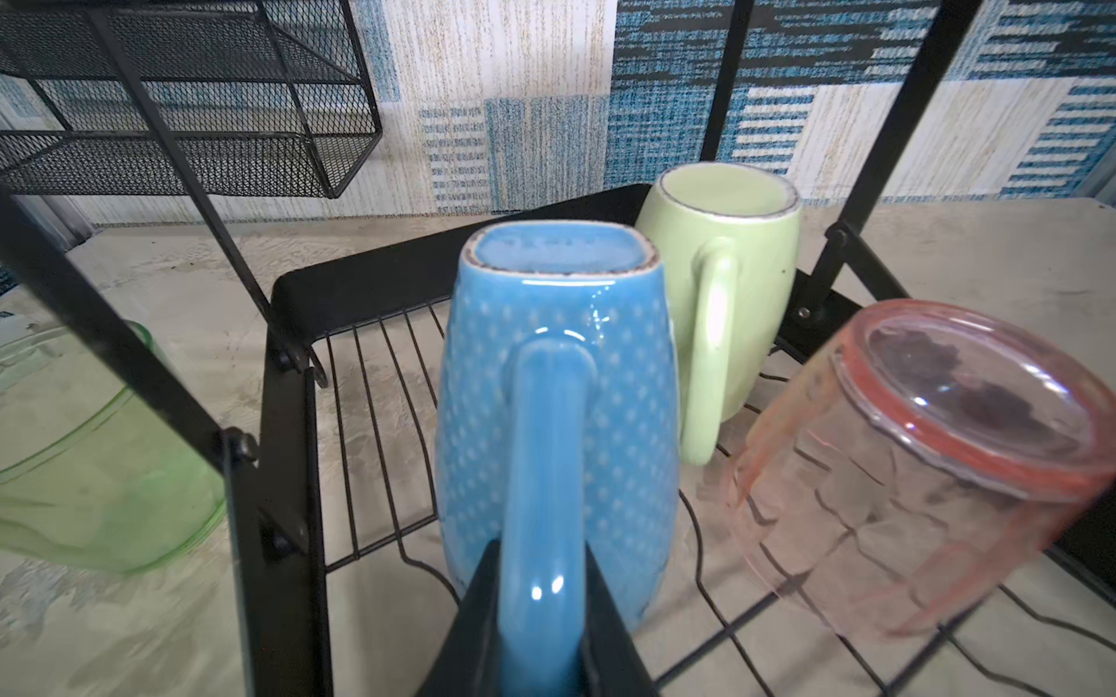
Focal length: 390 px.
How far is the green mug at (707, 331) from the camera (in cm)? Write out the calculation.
Physical span ~ 12.7 cm
Edges: (695, 464), (723, 162)
Span in pixels = sqrt((723 - 695)**2 + (464 - 162)**2) = 303 px
Depth = focal length * physical span / span in pixels = 390 * 12.7 / 303 = 16.3 cm
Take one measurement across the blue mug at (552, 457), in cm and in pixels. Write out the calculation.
Physical span ~ 6.2 cm
Edges: (436, 457), (678, 457)
Span in pixels = 678 - 436 = 242 px
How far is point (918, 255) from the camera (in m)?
0.36
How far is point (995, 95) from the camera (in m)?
0.40
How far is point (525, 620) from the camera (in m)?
0.06
